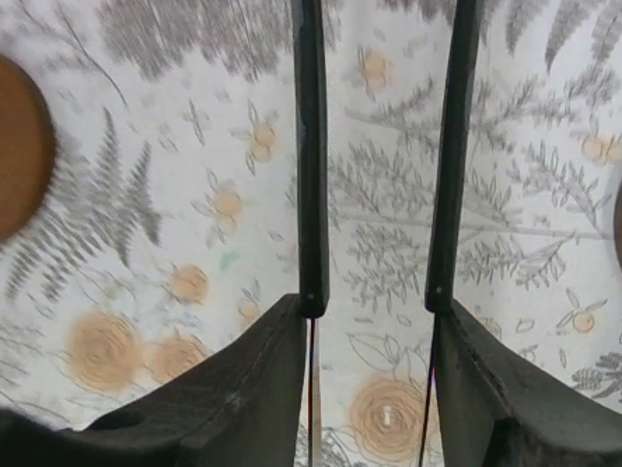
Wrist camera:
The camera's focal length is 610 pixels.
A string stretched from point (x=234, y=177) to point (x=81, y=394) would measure 5.3 inches.
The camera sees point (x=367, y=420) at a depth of 11.1 inches.
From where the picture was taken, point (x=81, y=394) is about 12.4 inches away.
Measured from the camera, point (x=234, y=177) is 11.6 inches away.
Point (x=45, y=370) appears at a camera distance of 12.5 inches.
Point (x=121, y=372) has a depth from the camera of 12.2 inches.
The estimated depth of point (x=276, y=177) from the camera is 11.4 inches.
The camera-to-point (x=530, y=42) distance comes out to 10.3 inches.
